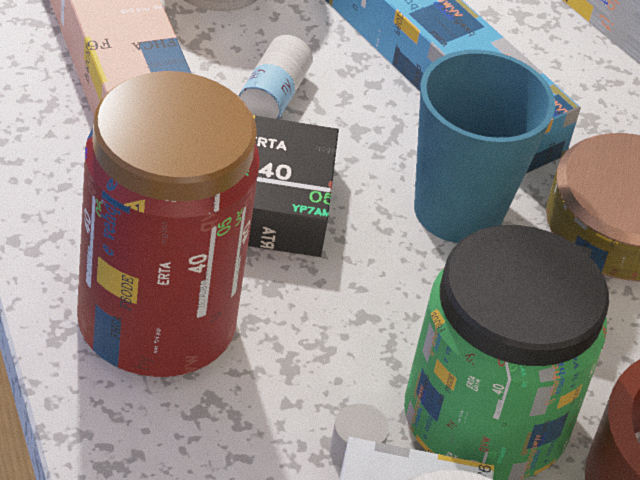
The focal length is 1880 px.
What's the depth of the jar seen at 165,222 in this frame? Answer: 32.6 in
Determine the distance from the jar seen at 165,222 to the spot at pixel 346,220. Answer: 7.6 in
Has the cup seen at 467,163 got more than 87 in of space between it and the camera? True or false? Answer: false
